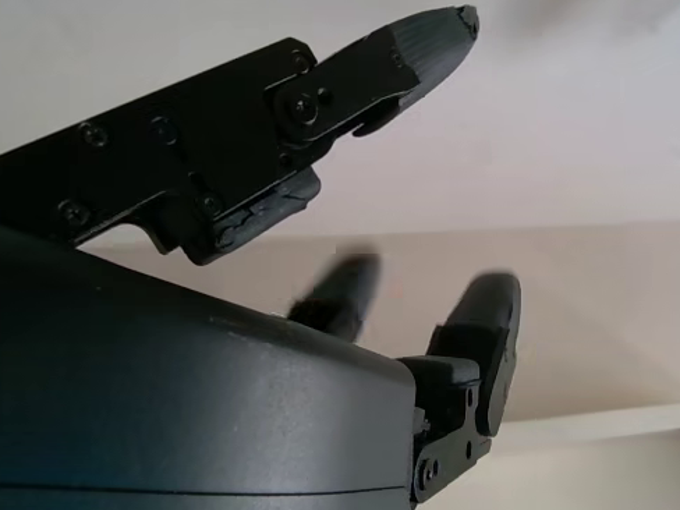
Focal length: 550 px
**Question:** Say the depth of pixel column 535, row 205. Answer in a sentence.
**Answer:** The camera sees pixel column 535, row 205 at a depth of 672 millimeters.

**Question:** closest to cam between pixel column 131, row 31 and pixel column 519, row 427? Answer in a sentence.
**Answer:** Comparing pixel column 131, row 31 and pixel column 519, row 427, the smaller distance from the camera belongs to pixel column 131, row 31.

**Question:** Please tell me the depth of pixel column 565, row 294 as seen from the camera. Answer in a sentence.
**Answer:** The z-distance from the camera to pixel column 565, row 294 is 968 millimeters.

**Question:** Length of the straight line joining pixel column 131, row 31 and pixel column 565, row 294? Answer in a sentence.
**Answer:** The 3D distance between pixel column 131, row 31 and pixel column 565, row 294 comes to 852 millimeters.

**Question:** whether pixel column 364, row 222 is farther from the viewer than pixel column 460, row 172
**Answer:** Yes.

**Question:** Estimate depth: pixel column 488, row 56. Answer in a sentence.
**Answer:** Pixel column 488, row 56 sits 385 millimeters from the camera.

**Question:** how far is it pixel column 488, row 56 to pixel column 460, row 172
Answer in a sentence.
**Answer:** Going straight from pixel column 488, row 56 to pixel column 460, row 172 covers 196 millimeters.

